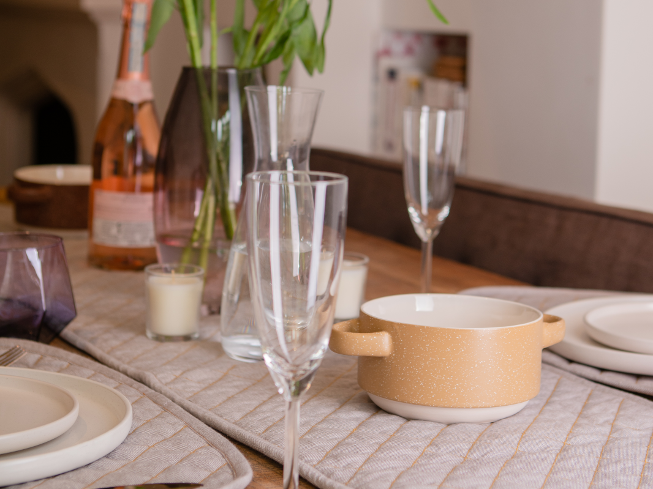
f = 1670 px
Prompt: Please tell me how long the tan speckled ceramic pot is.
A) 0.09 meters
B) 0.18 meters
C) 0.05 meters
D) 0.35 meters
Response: B

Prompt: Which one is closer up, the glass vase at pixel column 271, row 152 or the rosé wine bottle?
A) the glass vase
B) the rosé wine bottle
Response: A

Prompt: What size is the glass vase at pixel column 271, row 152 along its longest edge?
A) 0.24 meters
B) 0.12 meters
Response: A

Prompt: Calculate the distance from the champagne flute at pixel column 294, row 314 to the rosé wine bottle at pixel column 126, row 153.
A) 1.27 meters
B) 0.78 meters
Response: B

